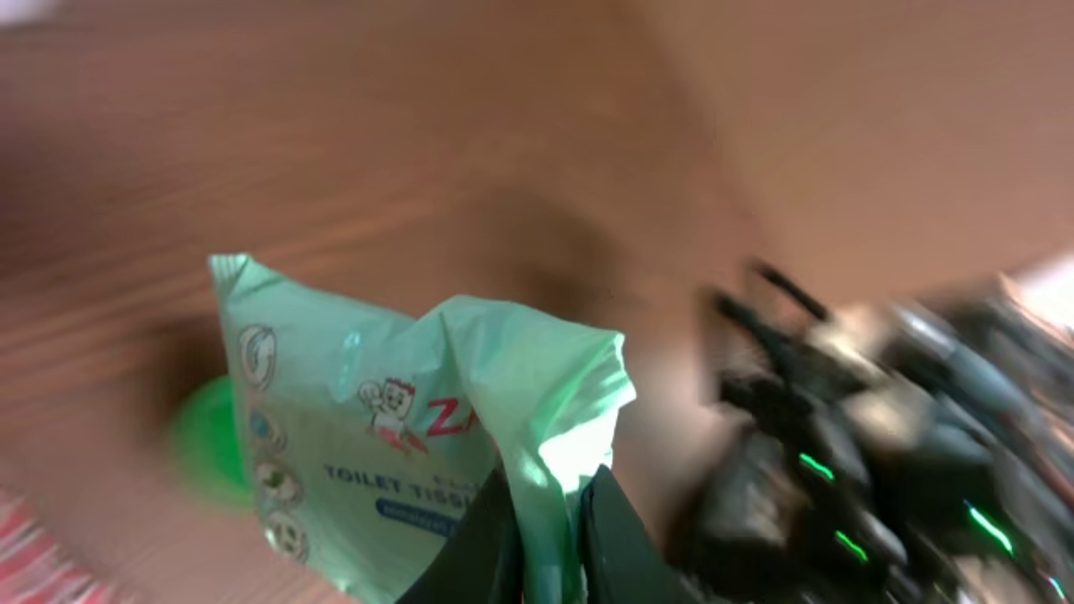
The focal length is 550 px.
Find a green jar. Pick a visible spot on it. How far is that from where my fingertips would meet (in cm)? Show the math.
Where the fingertips would meet: pixel (535, 495), depth ≈ 9.5 cm
Green jar: pixel (210, 443), depth ≈ 29.8 cm
Ahead = object depth - fingertip depth = 29.8 - 9.5 = 20.3 cm
Right of the fingertips ≈ -18.1 cm
Down from the fingertips ≈ 4.4 cm
Straight-line distance = √(ahead² + right² + down²) = √(20.3² + (-18.1)² + 4.4²) = 27.6 cm
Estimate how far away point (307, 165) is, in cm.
40.5
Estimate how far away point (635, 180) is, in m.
0.687
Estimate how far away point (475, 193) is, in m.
0.506
